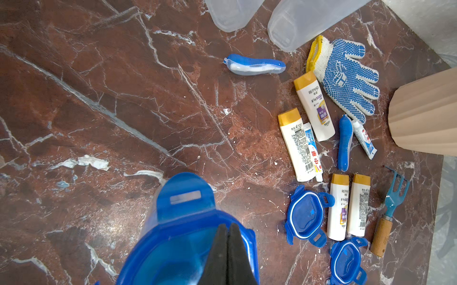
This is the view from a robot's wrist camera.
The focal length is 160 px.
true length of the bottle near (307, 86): 4.6 in.
